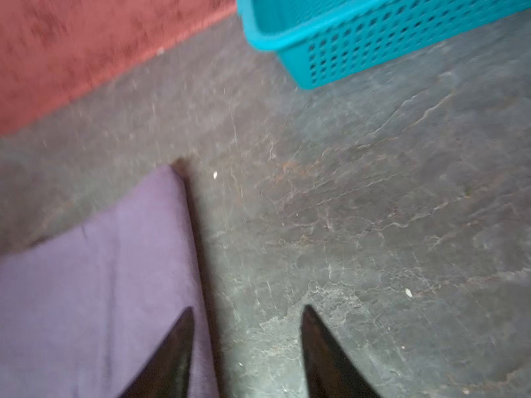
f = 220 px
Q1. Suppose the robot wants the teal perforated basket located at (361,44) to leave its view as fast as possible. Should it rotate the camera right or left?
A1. Left.

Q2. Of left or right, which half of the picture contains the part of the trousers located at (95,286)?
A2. Left.

